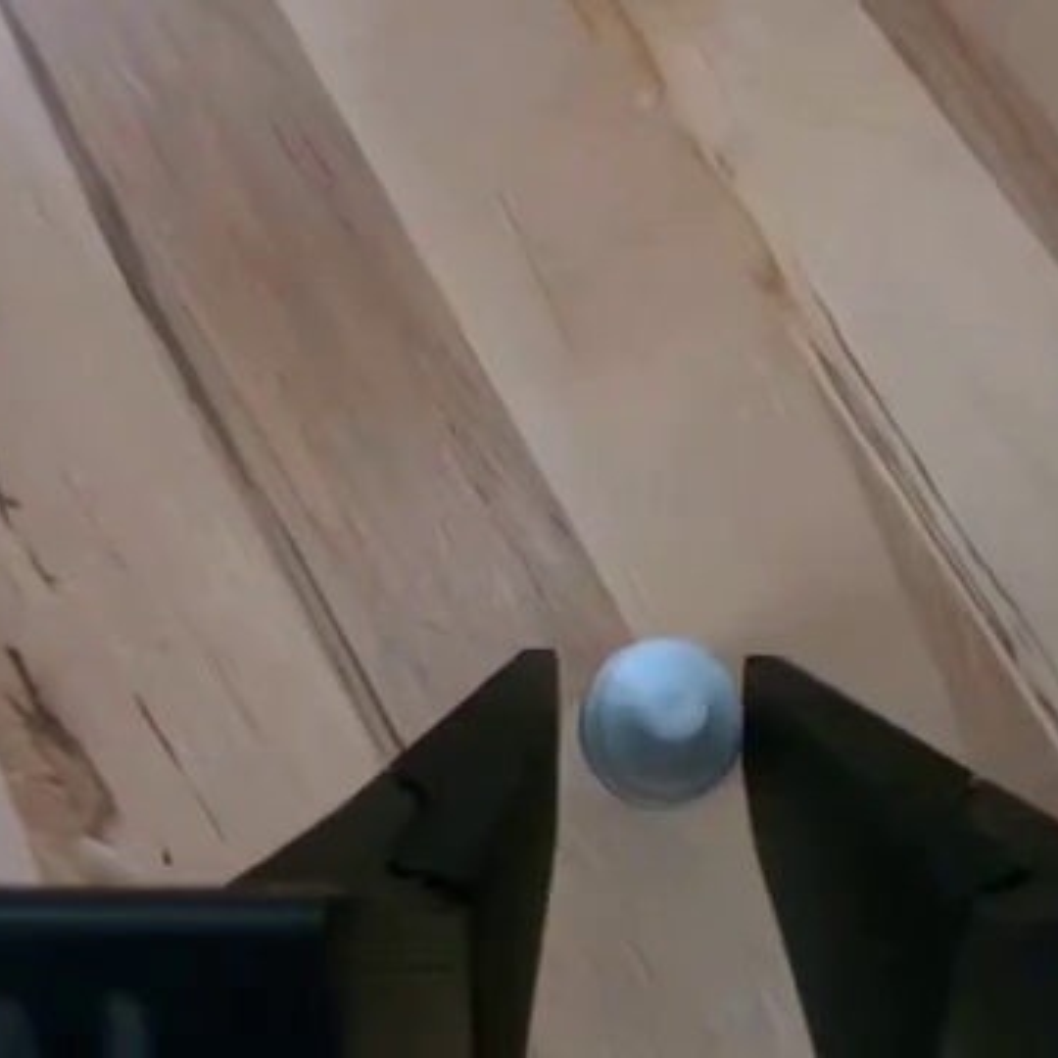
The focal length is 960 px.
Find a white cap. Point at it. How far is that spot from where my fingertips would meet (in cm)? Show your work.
Where the fingertips would meet: pixel (668, 704), depth ≈ 11.0 cm
White cap: pixel (662, 718), depth ≈ 9.3 cm
Forward = object depth - fingertip depth = 9.3 - 11.0 = -1.7 cm
Right of the fingertips ≈ -0.2 cm
Down from the fingertips ≈ -0.1 cm
Total distance = √(forward² + right² + down²) = √((-1.7)² + (-0.2)² + (-0.1)²) = 1.7 cm
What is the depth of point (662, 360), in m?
0.15
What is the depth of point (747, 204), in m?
0.15
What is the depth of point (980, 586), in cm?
13.9
